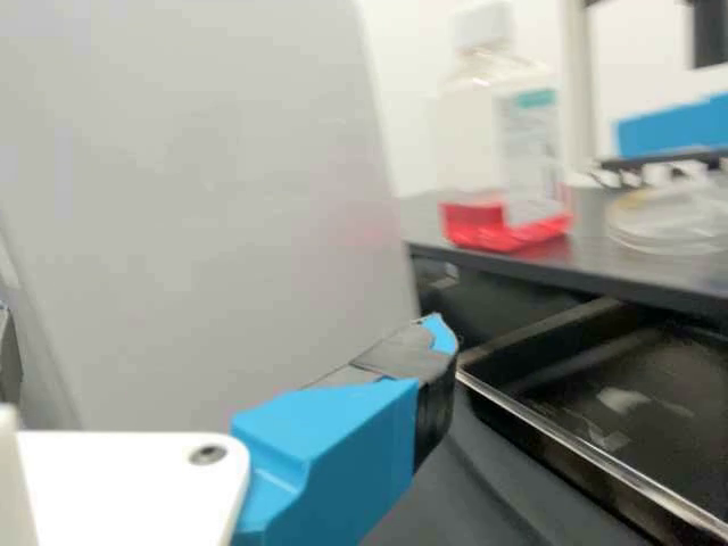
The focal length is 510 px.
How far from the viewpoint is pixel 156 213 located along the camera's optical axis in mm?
265

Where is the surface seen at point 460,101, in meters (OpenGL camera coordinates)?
(0.065, 0.114, -0.335)

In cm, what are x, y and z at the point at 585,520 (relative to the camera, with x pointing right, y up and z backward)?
(13.1, -14.4, -30.2)

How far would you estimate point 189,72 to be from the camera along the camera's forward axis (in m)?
0.273

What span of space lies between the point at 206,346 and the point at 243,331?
0.024m

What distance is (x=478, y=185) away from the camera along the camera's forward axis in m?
0.343

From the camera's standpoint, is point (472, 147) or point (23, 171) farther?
point (472, 147)

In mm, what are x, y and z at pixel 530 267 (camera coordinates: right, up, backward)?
(101, 4, -303)

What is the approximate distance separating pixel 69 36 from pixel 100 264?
0.105m

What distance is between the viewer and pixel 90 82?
24.3cm

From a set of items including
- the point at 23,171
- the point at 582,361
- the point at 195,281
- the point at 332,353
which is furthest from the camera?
the point at 582,361

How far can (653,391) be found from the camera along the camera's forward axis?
0.409m

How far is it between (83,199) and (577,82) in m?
0.552

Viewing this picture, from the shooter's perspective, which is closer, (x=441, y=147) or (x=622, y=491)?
(x=622, y=491)

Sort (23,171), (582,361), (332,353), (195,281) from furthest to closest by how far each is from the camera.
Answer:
(582,361), (332,353), (195,281), (23,171)

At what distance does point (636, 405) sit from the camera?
0.396m

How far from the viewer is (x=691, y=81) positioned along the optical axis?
26.07 inches

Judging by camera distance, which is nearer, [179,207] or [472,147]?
[179,207]

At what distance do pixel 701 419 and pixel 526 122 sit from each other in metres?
0.245

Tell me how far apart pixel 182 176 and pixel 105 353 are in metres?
0.098

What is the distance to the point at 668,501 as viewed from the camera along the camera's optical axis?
0.830 ft

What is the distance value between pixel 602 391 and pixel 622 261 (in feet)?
0.627

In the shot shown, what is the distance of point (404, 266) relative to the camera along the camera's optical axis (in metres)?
0.395
